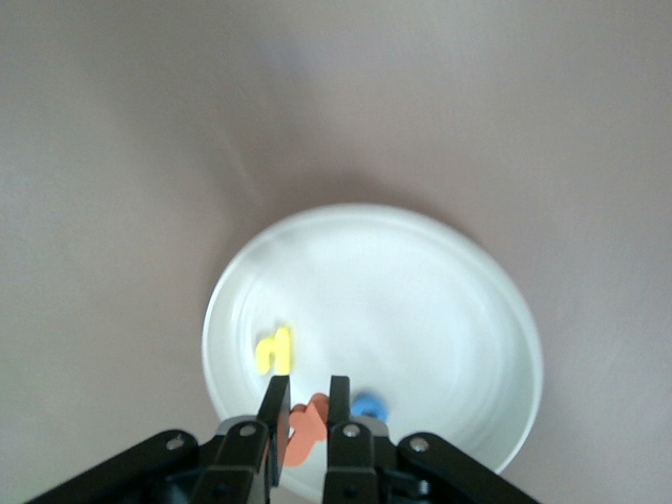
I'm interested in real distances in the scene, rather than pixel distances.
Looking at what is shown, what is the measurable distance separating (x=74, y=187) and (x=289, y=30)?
0.578 feet

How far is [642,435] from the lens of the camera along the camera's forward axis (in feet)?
0.776

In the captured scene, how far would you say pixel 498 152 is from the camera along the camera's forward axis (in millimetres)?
211

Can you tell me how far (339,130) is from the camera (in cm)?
22.5

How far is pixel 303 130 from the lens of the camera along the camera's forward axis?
9.00 inches

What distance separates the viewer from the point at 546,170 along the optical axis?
209 millimetres

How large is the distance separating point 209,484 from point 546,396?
0.720 ft

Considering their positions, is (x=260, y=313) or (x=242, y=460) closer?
(x=242, y=460)

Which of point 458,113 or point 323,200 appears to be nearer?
point 458,113

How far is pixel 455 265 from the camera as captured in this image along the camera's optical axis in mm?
223

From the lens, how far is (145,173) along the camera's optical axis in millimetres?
256

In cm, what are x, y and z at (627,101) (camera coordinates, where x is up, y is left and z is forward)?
(7.3, -13.9, 19.3)

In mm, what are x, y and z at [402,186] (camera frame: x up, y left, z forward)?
(37, -36, 225)

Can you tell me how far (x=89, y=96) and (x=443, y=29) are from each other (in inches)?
8.36

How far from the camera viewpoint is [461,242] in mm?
210

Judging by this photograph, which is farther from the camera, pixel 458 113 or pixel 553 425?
pixel 553 425

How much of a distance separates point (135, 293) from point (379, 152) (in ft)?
0.633
